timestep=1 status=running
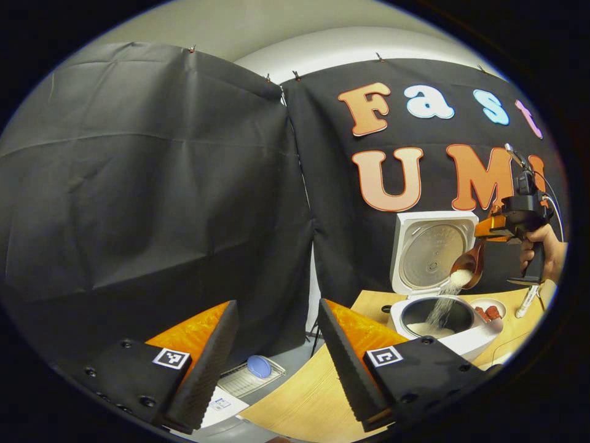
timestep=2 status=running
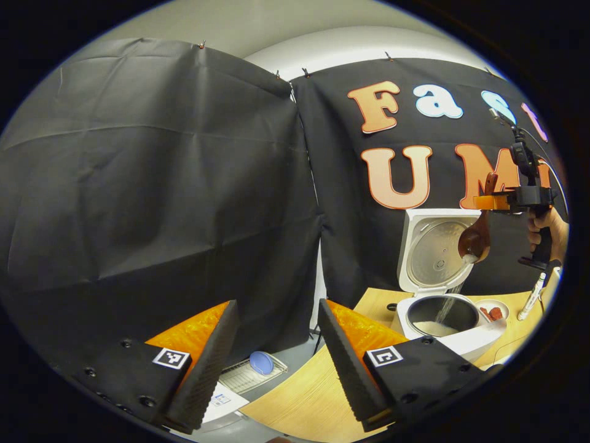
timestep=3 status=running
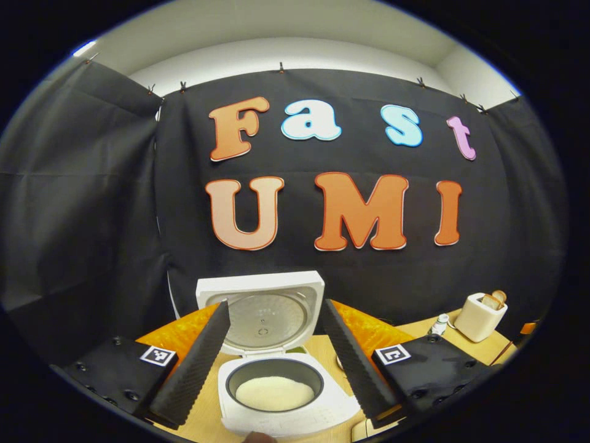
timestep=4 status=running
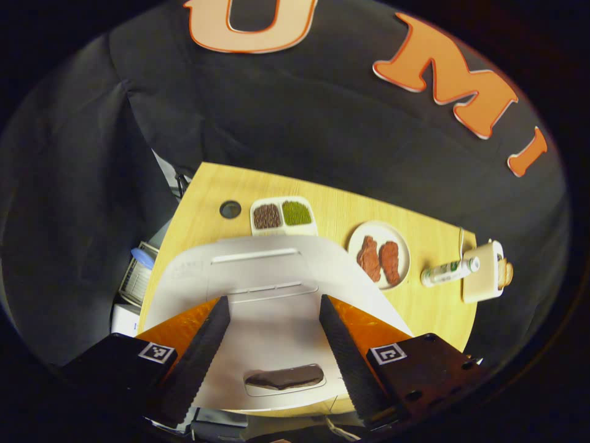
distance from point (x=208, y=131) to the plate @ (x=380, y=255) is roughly sixty-seven centimetres
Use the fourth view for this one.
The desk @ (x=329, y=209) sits fifty-two centimetres from the camera.
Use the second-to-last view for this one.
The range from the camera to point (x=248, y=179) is seventy-five centimetres.
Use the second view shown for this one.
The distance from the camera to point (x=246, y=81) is sixty-eight centimetres.
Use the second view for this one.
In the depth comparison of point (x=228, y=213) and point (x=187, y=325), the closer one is point (x=187, y=325).
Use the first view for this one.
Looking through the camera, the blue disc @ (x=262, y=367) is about eighty-nine centimetres away.
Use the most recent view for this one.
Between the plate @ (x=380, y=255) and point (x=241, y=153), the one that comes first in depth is the plate @ (x=380, y=255).
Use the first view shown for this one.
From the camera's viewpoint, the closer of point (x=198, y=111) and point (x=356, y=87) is point (x=198, y=111).
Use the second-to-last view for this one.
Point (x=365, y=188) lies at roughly sixty-six centimetres from the camera.
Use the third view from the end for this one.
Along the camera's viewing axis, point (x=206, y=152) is forty-nine centimetres out.
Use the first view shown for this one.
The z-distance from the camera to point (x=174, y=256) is forty-one centimetres.
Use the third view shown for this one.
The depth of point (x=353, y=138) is sixty-seven centimetres.
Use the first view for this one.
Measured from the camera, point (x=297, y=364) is one hundred thirteen centimetres away.
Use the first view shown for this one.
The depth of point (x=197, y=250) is forty-seven centimetres.
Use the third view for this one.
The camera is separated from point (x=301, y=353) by thirty-nine centimetres.
